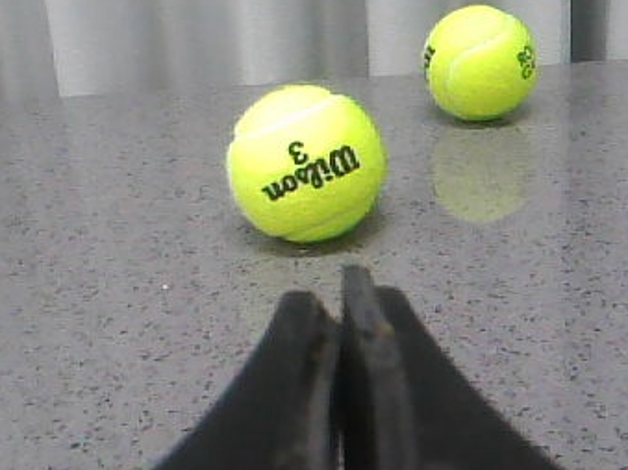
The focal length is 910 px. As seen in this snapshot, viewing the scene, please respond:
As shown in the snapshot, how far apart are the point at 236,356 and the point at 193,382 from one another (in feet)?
0.065

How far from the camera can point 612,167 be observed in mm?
452

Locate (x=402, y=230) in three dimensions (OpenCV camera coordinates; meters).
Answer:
(0.039, -0.002, 0.402)

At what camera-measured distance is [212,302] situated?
356mm

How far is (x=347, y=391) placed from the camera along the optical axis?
0.371 ft

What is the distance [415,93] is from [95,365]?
354 mm

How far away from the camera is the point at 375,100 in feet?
1.971

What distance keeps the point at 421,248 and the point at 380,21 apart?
1.016ft

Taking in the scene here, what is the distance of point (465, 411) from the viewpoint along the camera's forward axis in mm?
87

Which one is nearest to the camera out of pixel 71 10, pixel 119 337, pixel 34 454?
pixel 34 454

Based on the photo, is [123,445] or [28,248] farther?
[28,248]

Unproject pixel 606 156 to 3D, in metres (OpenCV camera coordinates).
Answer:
(0.152, -0.041, 0.469)

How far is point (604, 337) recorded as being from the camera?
1.020ft

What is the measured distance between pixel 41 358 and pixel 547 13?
1.490 feet

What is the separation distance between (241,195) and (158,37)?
0.333 m

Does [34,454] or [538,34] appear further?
[538,34]

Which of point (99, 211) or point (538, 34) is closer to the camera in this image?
point (99, 211)

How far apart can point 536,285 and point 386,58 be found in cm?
34.7

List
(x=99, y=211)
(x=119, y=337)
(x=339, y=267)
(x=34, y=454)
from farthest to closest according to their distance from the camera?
(x=99, y=211) > (x=339, y=267) > (x=119, y=337) > (x=34, y=454)

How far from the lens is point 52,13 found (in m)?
0.640

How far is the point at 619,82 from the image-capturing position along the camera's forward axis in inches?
23.55

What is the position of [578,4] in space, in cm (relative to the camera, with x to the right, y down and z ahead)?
(19.7, -17.1, 65.8)

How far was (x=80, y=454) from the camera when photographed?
0.910 ft
